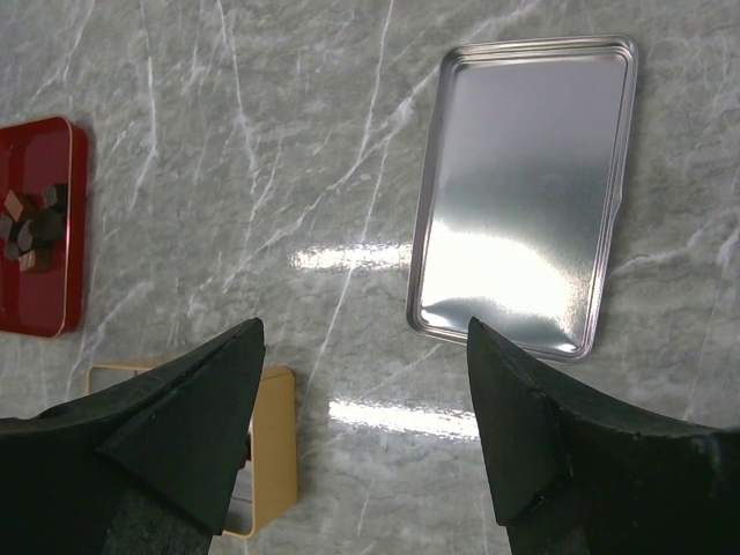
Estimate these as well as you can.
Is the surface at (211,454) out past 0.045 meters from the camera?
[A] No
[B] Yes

[B] Yes

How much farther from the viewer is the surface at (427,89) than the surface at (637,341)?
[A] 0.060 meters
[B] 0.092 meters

[A] 0.060 meters

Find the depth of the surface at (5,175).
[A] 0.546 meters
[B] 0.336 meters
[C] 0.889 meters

[A] 0.546 meters

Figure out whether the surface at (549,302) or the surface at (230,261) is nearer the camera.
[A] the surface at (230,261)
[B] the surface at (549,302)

[B] the surface at (549,302)

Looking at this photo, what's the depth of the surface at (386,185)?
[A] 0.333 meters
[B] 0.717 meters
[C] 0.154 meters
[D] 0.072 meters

[A] 0.333 meters

